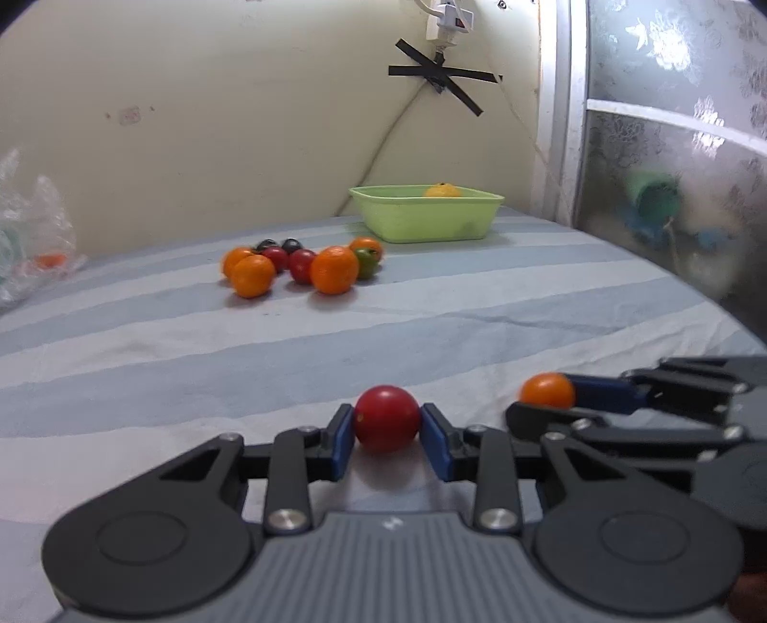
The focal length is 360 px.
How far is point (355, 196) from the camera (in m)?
0.435
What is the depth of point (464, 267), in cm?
34.4
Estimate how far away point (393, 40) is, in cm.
44.8
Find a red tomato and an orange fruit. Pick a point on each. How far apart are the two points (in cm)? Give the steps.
Red tomato: at (387, 416), depth ≈ 13.3 cm
Orange fruit: at (334, 271), depth ≈ 26.9 cm
Gap in the image plane ≈ 8.8 cm
Depth gap = 26.9 - 13.3 = 13.6 cm
Straight-line distance = √(gap in the image plane² + depth gap²) = √(8.8² + 13.6²) = 16.2 cm
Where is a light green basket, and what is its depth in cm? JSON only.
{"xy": [398, 213], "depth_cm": 37.7}
